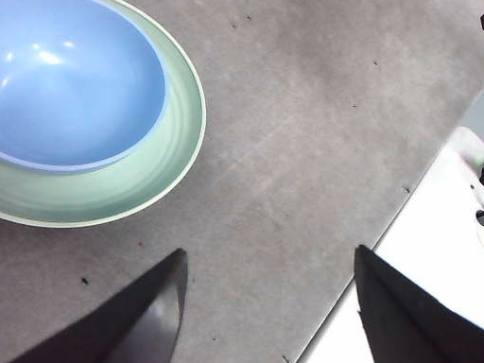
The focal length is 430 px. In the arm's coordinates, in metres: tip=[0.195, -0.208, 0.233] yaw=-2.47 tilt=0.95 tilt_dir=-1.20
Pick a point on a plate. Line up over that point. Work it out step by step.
Plate: at (175, 146)
Spot straight below the gripper: (155, 346)
Gap right in the picture ≈ -0.009 m, ignoring height (the point only appears right of the landing spot because of the viewpoint)
Gap up in the picture ≈ 0.133 m
Picture right, in the arm's axes = (cos(yaw), sin(yaw)) = (cos(-2.47), sin(-2.47)) = (-0.783, -0.622)
Picture up, in the arm's axes = (-sin(yaw), cos(yaw)) = (0.622, -0.783)
Move = gap right × picture right + gap up × picture up = -0.009 × (-0.783, -0.622) + 0.133 × (0.622, -0.783) = (0.090, -0.099) m
Goal = tip + move = (0.195, -0.208) + (0.090, -0.099) = (0.285, -0.307) m
Length of the move = √(0.090² + (-0.099)²) = 0.134 m
Lined up before moving (within 0.02 m)? 0.134 ≥ 0.02, so no
